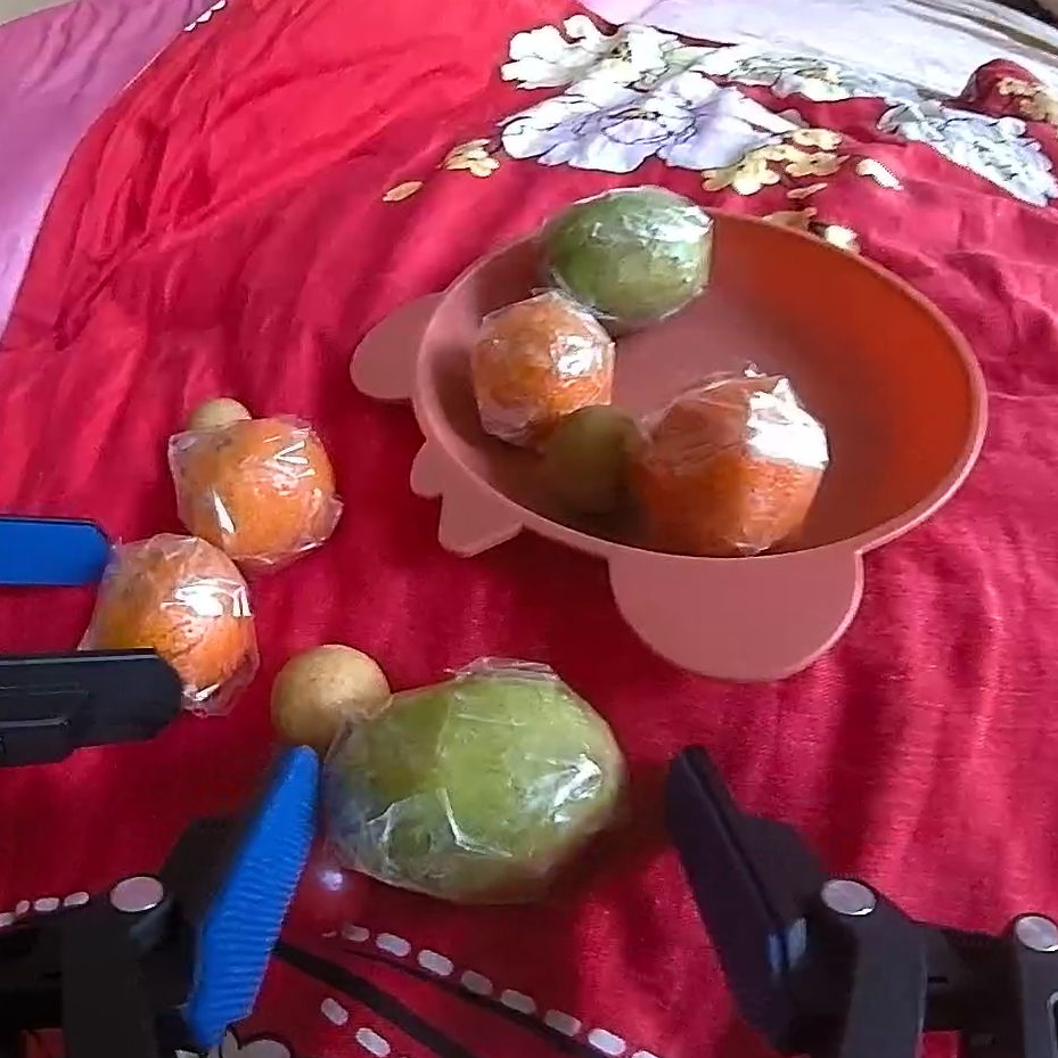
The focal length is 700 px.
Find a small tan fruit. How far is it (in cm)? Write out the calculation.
Pixel: (330, 695)
Edges: (275, 729), (370, 657)
Apparent size = √((370 − 275)² + (729 − 657)²) = 119 px
Actual size ≈ 2.5 cm
Distance from the camera = focal length × actual size ÷ apparent size = 700 × 2.5 ÷ 119 = 14.7 cm
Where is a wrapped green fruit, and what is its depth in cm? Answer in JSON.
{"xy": [478, 786], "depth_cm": 10.5}
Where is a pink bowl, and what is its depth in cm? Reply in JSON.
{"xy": [923, 336], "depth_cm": 15.0}
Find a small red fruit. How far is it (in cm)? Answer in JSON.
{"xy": [330, 888], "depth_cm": 12.0}
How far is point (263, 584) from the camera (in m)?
0.170
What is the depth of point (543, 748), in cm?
10.9
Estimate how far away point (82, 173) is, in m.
0.279
